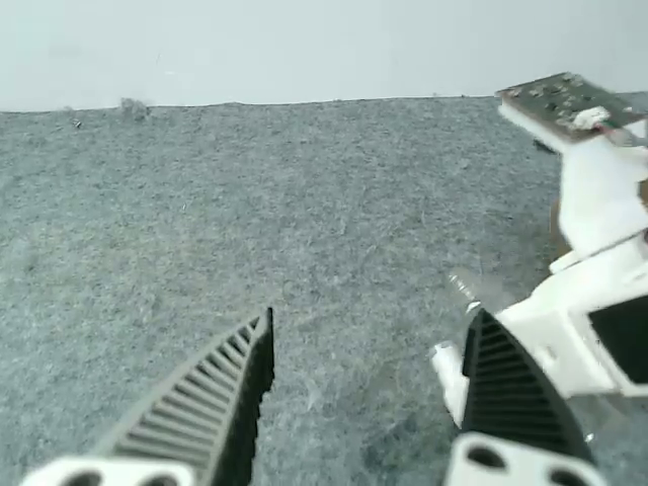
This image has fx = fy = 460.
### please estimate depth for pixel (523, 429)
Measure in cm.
Somewhere near 8.4 cm.

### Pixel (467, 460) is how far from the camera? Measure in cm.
Around 7.5 cm.

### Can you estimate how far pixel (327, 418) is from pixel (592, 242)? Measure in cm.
roughly 13.8 cm

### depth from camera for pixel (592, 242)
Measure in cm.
Estimated at 15.6 cm.

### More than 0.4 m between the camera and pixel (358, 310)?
No

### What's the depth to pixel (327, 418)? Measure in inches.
Depth: 8.7 in.

